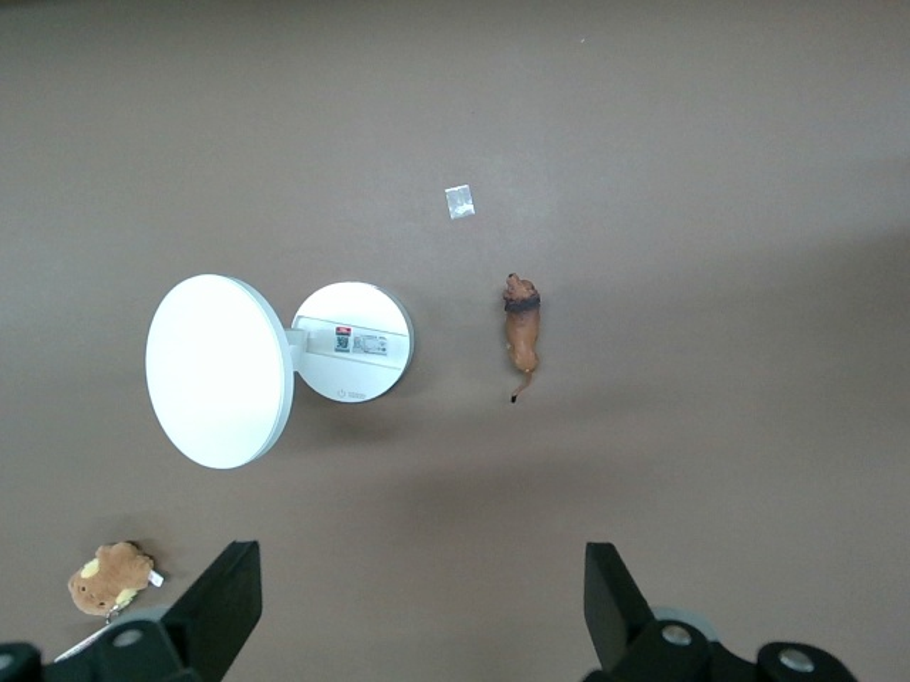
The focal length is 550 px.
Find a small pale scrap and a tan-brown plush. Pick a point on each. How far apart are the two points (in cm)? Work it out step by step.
Small pale scrap: at (459, 195), depth ≈ 55.5 cm
Tan-brown plush: at (108, 581), depth ≈ 58.5 cm
Offset across the image ≈ 55.3 cm
Depth offset = 58.5 − 55.5 = 3.0 cm
Straight-line distance = √(offset across the image² + depth offset²) = √(55.3² + 3.0²) = 55.4 cm
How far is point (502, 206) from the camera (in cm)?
55.4
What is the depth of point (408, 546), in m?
0.598
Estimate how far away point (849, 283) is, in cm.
54.7
